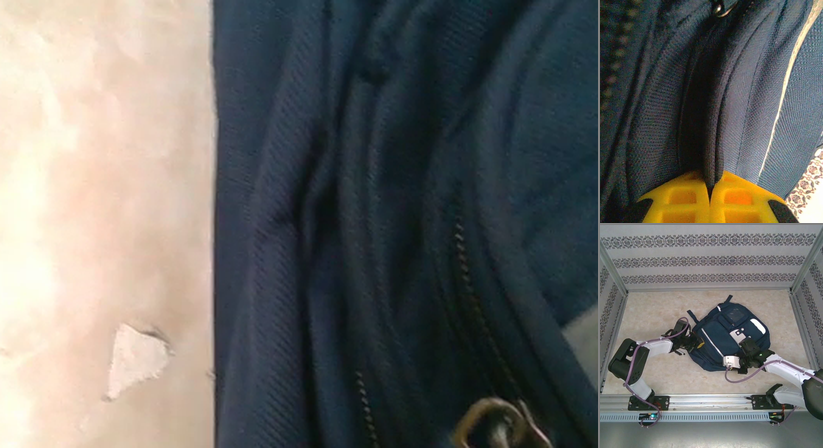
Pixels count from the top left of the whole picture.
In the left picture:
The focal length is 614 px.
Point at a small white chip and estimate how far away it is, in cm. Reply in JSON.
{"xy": [137, 358], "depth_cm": 13.2}
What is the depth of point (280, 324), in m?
0.104
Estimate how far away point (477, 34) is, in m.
0.111
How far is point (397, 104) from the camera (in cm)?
11.0
